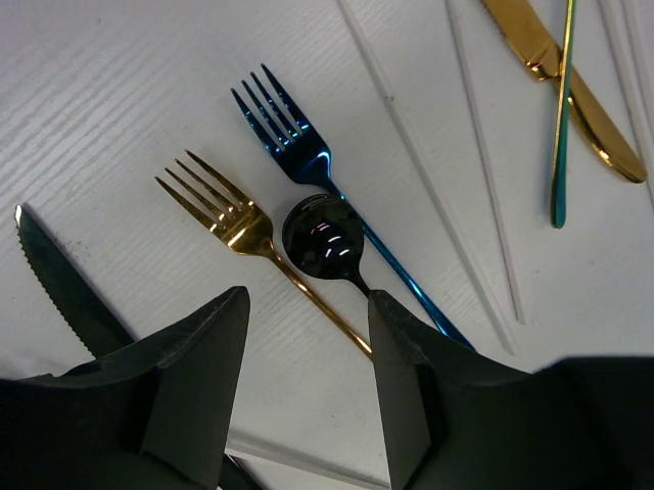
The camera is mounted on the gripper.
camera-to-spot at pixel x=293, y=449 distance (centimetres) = 23.6
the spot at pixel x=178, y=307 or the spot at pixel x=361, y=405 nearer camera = spot at pixel x=178, y=307
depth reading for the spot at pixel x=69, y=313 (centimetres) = 17.5
